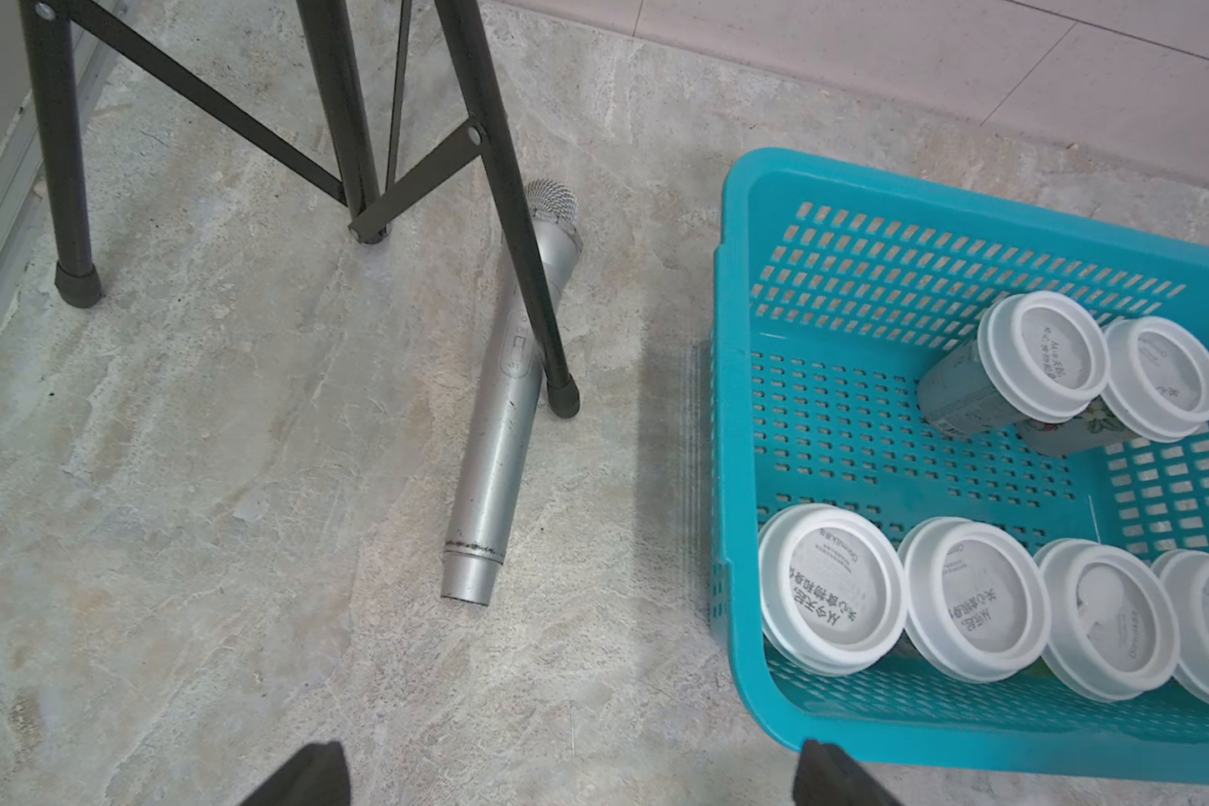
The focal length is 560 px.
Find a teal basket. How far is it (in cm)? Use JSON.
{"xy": [861, 265], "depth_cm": 32.6}
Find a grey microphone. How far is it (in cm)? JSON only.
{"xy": [510, 372], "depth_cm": 30.0}
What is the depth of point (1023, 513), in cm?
36.7
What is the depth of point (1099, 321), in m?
0.347
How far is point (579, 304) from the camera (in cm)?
35.7
